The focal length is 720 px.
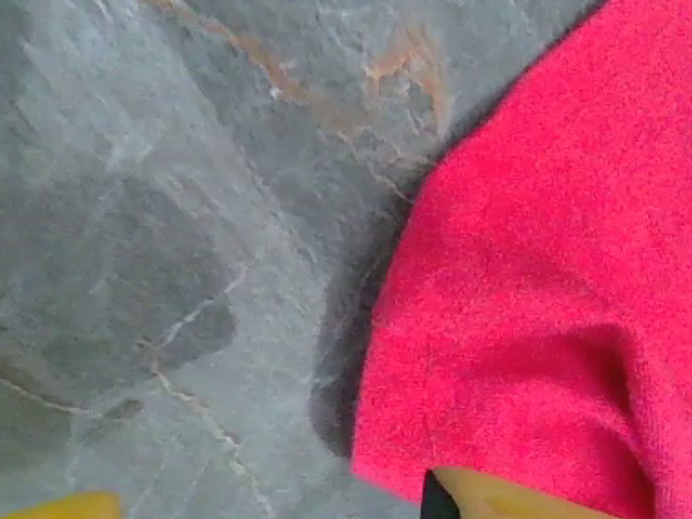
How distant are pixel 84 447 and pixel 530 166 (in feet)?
0.301

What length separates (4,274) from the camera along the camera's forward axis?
92mm

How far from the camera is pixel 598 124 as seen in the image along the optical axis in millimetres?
143

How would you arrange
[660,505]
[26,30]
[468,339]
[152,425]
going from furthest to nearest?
[660,505]
[468,339]
[152,425]
[26,30]

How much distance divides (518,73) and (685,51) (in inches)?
1.73

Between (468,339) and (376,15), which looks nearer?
(376,15)

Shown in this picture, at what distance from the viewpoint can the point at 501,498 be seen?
3.36 inches

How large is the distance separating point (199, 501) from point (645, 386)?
0.088 meters

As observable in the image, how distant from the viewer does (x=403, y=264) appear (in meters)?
0.126

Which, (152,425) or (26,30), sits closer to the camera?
(26,30)

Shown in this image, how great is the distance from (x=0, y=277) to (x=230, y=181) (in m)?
0.035

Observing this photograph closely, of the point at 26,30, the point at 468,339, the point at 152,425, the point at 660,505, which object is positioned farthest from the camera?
the point at 660,505

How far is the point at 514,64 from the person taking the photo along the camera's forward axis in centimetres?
13.0

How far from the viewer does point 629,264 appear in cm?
16.0

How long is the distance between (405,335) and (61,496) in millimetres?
63

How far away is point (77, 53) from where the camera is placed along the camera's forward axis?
89 mm

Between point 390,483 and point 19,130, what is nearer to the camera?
point 19,130

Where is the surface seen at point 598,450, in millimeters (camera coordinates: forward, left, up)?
(153, -51, -39)

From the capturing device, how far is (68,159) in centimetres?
9.2

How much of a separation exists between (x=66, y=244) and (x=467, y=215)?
7.0 centimetres

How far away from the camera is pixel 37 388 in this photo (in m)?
0.098

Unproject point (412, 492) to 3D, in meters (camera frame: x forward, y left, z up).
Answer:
(0.138, -0.012, -0.044)

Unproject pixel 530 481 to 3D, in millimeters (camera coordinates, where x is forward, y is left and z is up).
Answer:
(148, -36, -44)
